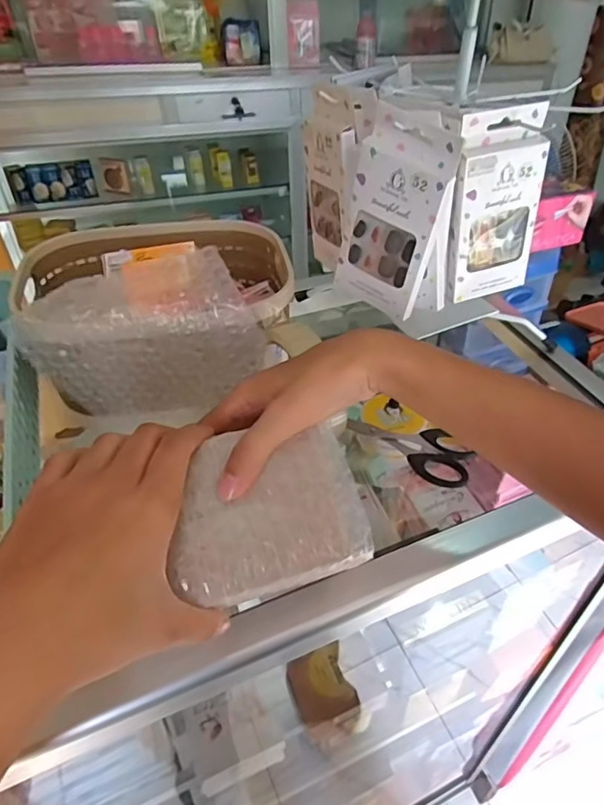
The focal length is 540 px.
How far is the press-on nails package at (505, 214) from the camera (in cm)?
41.4
